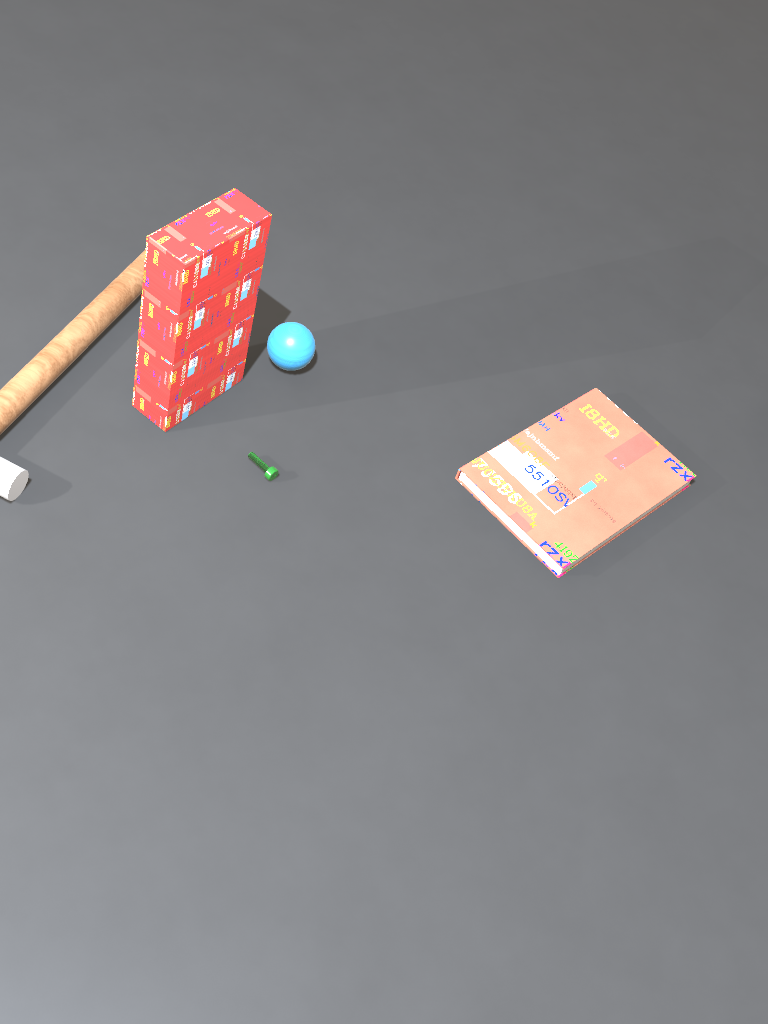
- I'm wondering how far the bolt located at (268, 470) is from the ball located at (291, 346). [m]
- 0.125 metres.
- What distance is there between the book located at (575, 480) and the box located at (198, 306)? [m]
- 0.361 metres.
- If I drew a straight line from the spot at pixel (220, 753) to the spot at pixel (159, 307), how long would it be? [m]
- 0.339 metres.
